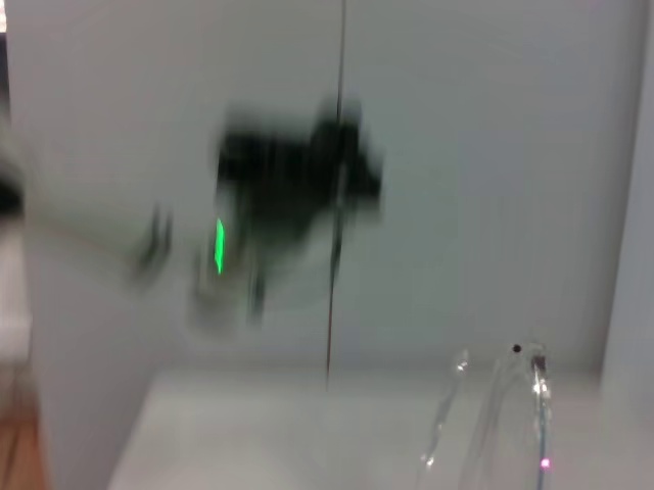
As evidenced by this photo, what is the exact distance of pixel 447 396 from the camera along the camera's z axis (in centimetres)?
72.1

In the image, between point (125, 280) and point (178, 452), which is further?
point (125, 280)

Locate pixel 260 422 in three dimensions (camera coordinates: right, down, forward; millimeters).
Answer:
(-75, 178, 630)

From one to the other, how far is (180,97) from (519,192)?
0.435m

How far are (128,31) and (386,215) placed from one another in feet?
1.233

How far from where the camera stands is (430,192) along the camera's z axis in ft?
2.571

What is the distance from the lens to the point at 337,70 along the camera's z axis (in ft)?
2.436

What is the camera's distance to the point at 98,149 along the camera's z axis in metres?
0.746

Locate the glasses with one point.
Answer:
(510, 407)

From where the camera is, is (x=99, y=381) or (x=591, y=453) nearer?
(x=591, y=453)

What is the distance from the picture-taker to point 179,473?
552 mm

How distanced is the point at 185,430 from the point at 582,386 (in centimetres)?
47.9

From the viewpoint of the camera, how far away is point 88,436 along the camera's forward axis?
2.745 feet

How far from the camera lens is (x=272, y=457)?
1.877 feet

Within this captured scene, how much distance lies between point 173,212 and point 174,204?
1.0 cm

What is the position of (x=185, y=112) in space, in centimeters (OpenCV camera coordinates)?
(-17.7, -16.0, 74.2)

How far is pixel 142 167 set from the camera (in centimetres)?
75.3
